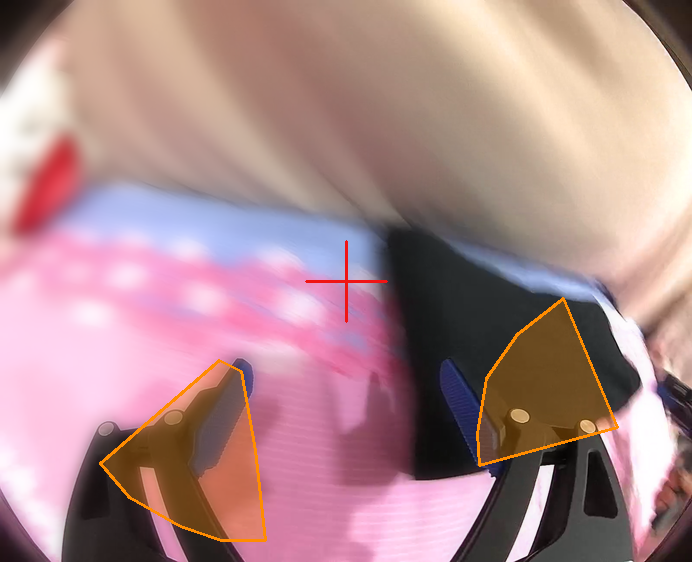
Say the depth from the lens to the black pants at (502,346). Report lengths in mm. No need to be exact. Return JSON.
{"estimate_mm": 191}

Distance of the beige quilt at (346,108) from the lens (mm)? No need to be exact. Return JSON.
{"estimate_mm": 192}

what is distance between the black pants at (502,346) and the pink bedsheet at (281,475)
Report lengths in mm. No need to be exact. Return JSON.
{"estimate_mm": 190}

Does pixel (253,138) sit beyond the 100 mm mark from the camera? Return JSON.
{"estimate": true}

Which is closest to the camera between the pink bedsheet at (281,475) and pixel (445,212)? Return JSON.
{"estimate": "pink bedsheet at (281,475)"}

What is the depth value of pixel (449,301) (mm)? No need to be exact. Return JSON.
{"estimate_mm": 207}

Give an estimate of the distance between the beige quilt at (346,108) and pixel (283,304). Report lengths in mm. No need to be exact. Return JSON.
{"estimate_mm": 180}

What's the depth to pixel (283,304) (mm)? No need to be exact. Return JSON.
{"estimate_mm": 228}

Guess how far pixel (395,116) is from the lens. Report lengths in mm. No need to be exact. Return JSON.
{"estimate_mm": 186}

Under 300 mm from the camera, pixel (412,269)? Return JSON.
{"estimate": true}

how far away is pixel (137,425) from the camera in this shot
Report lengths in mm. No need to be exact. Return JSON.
{"estimate_mm": 122}

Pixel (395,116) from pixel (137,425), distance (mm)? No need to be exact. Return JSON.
{"estimate_mm": 305}

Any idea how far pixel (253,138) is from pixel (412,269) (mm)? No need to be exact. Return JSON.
{"estimate_mm": 213}

